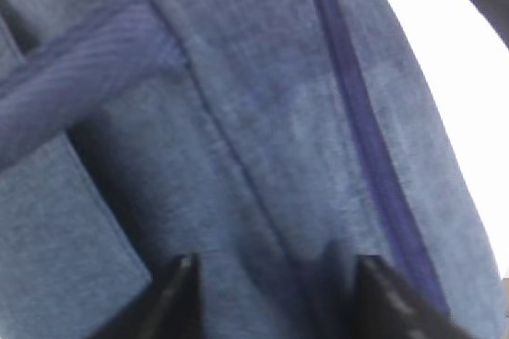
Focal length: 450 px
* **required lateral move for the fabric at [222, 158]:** left
